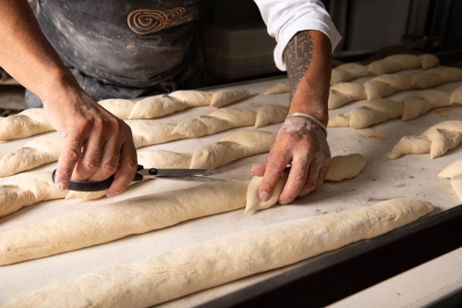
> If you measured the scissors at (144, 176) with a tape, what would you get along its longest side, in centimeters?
About 20.5 cm.
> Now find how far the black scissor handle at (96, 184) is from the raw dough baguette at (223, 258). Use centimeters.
About 16.6 cm.
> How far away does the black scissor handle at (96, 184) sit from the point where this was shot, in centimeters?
About 78.0 cm.
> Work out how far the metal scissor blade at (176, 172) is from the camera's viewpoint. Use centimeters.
About 86.5 cm.
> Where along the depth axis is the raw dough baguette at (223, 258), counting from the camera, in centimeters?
About 76.3 cm.
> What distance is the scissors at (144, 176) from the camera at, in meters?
About 0.858 m.
